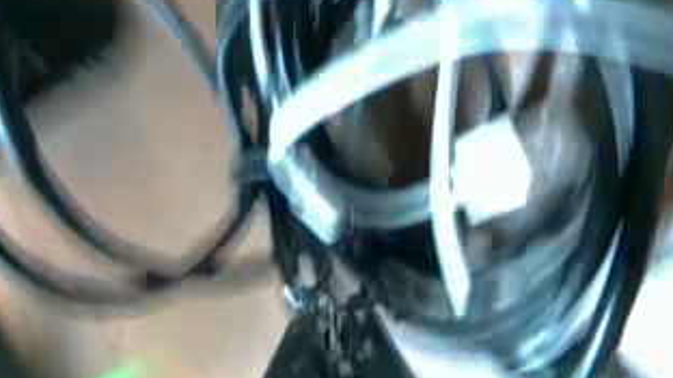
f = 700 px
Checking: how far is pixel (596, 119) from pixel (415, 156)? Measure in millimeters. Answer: It's about 49 mm.
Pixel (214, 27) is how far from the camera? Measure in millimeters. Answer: It's roughly 216 mm from the lens.
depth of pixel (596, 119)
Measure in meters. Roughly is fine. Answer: Approximately 0.13 m.
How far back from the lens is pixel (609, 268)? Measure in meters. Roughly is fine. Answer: The depth is 0.14 m.
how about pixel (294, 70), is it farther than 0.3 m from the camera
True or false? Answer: false
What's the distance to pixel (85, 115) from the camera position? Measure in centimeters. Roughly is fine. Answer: Around 30 cm.
